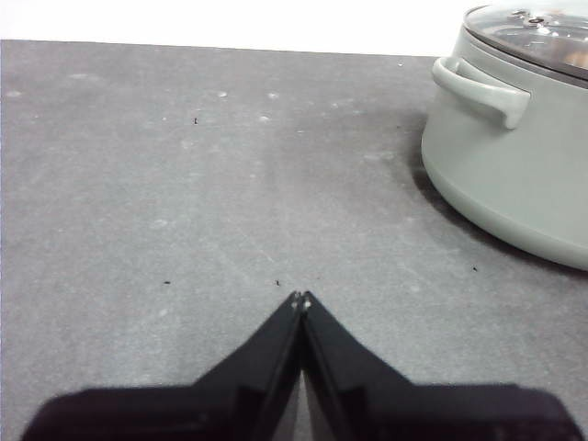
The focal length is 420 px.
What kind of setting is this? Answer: A flat tabletop or counter.
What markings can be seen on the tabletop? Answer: The grey surface has a mottled look with small dark specks and pale patches.
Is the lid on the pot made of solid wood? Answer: No, it's see-through glass.
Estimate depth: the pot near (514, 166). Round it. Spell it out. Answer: twenty-eight centimetres
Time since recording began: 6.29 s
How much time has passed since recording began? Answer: 6.29 seconds have passed since recording began.
